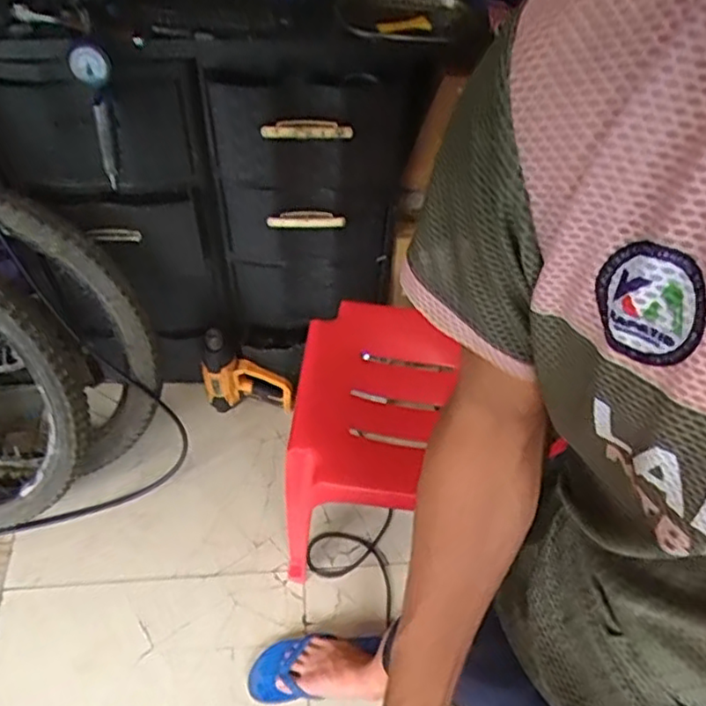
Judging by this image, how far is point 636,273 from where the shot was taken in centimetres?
23.8

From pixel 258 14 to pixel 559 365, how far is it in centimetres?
86.5

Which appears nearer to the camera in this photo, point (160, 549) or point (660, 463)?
point (660, 463)

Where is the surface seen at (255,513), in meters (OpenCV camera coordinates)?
(-0.208, 0.343, 1.410)

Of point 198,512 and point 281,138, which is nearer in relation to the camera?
point 281,138

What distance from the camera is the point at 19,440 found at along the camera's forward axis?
5.046 ft

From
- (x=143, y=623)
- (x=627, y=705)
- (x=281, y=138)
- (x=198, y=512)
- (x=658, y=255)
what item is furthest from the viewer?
(x=198, y=512)

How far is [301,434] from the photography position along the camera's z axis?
1.038 metres

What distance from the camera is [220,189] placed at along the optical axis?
3.590ft

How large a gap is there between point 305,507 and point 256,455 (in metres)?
0.464

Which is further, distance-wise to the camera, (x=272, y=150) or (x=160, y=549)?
(x=160, y=549)

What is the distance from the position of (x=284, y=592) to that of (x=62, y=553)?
0.456m

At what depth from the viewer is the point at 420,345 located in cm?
127.9

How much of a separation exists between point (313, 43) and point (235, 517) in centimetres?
93.1

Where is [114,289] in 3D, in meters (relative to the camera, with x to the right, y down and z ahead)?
(-0.408, -0.109, 1.131)

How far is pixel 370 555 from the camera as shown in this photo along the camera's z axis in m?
1.338

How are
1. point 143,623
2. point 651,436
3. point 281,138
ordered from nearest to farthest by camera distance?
point 651,436
point 281,138
point 143,623

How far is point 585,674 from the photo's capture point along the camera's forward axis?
47.2 cm

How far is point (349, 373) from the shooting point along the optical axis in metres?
1.207

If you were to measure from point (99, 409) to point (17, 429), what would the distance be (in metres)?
0.346

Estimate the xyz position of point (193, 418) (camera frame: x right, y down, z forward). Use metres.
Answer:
(-0.364, 0.149, 1.504)

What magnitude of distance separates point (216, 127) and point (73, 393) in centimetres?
51.1

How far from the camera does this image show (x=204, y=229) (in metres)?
1.182
